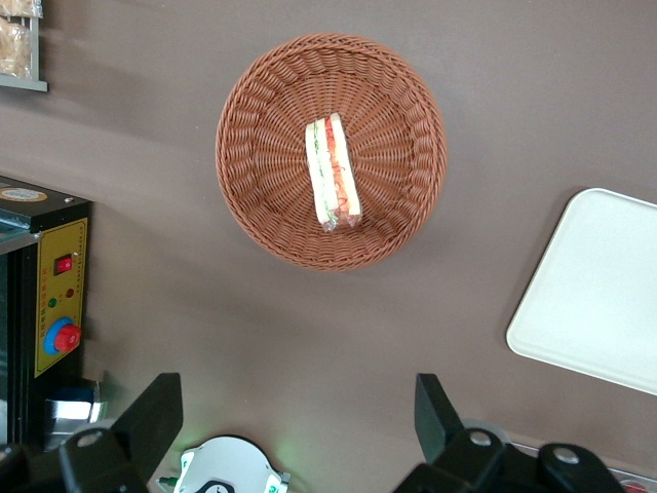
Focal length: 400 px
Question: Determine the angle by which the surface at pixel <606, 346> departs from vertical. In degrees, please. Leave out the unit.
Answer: 89

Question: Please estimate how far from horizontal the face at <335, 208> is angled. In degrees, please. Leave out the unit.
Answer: 31

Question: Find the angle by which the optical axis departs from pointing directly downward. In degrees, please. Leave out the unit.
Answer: 18

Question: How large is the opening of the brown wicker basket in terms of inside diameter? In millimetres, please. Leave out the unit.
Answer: 273

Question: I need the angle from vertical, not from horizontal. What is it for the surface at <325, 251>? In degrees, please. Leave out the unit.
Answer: 34

